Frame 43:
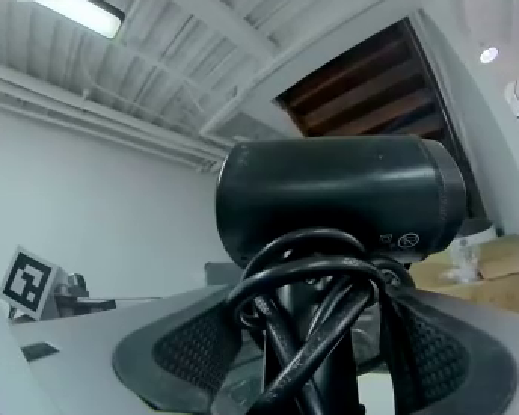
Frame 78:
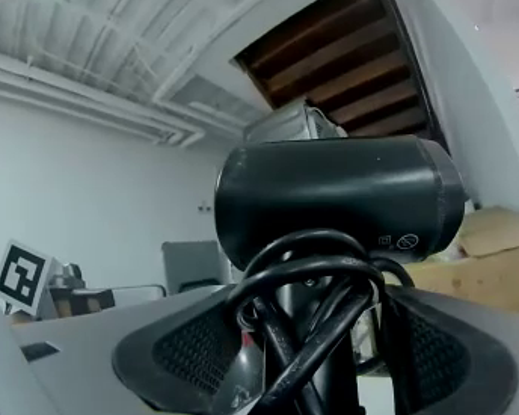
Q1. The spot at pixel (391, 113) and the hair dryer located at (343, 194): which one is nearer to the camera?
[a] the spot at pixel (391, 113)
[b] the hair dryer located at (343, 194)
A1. [b]

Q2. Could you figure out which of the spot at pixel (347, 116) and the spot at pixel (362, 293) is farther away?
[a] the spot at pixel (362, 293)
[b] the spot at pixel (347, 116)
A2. [b]

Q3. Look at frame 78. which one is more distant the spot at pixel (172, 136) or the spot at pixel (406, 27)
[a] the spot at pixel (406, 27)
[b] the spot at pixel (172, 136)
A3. [b]

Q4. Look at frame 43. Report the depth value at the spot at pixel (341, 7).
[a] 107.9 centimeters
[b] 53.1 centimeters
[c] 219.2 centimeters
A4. [a]

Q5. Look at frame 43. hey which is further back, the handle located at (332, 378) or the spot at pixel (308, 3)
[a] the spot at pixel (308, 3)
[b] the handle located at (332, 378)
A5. [a]

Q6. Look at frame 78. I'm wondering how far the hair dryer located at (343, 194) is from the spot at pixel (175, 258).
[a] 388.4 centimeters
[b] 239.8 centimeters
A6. [b]

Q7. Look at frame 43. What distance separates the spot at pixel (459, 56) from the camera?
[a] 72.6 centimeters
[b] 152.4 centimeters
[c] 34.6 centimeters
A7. [a]

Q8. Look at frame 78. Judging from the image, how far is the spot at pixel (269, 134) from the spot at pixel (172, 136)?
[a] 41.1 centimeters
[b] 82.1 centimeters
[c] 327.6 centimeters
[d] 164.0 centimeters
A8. [d]

